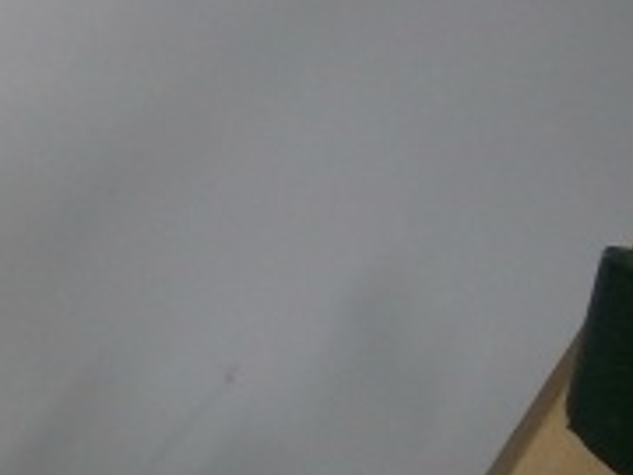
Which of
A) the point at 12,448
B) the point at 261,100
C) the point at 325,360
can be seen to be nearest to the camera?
the point at 12,448

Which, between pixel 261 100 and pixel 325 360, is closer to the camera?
pixel 325 360

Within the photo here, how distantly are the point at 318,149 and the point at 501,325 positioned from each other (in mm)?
53

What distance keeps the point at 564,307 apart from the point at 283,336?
0.055 m

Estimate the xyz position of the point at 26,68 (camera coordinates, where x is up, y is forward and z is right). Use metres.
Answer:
(0.040, 0.172, -0.068)

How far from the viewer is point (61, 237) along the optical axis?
5.83 inches

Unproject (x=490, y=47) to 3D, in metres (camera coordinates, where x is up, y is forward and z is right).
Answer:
(0.045, 0.198, 0.039)

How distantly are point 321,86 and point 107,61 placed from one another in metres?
0.050

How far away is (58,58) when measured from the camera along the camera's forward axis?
17.5 cm

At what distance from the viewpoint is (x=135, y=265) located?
0.147 m

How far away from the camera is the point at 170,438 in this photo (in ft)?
0.423

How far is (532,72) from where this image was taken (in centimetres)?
19.5

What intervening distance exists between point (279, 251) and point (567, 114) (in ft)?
0.252

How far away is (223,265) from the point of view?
0.494 ft

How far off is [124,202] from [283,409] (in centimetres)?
5.4

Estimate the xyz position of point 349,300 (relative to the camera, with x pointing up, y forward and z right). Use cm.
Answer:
(-1.2, 15.1, 0.6)

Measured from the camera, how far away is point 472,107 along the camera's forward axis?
0.186 m

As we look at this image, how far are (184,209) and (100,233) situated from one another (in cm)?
1.8

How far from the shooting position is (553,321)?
0.156 metres

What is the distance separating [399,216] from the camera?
16.5 cm

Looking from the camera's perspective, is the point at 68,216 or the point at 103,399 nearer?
the point at 103,399

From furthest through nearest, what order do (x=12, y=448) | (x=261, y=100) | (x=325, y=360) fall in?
(x=261, y=100) > (x=325, y=360) > (x=12, y=448)

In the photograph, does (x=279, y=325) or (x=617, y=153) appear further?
(x=617, y=153)
